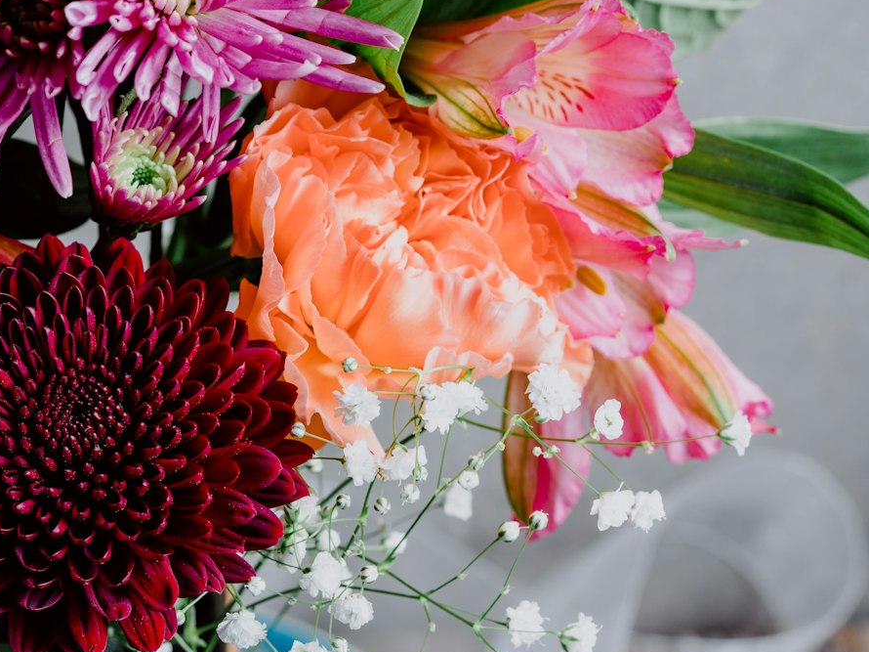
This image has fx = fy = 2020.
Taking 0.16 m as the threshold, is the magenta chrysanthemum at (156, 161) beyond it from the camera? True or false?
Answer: True
